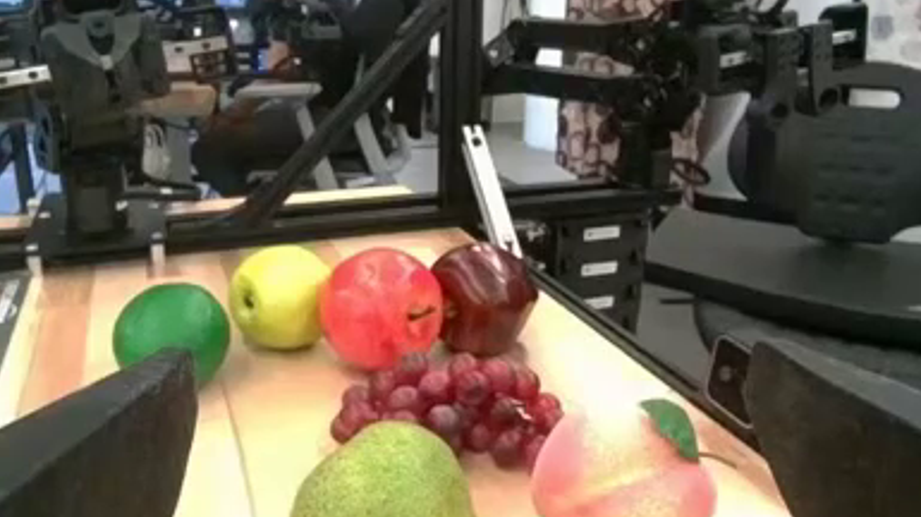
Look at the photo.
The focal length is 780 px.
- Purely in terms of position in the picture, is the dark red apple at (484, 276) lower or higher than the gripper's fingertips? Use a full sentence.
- In the picture, the dark red apple at (484, 276) appears higher than the gripper's fingertips.
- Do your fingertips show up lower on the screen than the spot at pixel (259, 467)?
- No.
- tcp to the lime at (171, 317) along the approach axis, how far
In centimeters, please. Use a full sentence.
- Only counting the approach direction, the lime at (171, 317) is forward of the fingertip plane by 34.1 centimeters.
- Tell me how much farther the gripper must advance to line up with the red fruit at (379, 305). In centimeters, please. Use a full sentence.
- Measured along the approach axis, the fingertips are short of the red fruit at (379, 305) by 36.0 centimeters.
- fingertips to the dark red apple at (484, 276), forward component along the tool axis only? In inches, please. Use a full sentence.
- The along-axis distance from the fingertips to the dark red apple at (484, 276) works out to 16.1 inches.
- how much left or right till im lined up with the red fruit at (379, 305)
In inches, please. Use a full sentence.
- Lining my fingers up with the red fruit at (379, 305) takes a sideways move of 1.0 inches left.
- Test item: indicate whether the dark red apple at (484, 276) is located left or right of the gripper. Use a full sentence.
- Horizontally, the dark red apple at (484, 276) is offset from the gripper to the right.
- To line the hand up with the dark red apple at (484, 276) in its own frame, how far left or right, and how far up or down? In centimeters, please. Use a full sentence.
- To line the gripper up with the dark red apple at (484, 276) in its own frame, it should move 4.8 centimeters right and 15.1 centimeters down.
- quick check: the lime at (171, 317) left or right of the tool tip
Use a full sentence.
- Relative to my fingers, the lime at (171, 317) is on my left.
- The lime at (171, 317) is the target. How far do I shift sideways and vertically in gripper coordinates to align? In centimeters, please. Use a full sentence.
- Aligning the claw with the lime at (171, 317) in the gripper frame takes 15.4 centimeters left and 15.2 centimeters down.
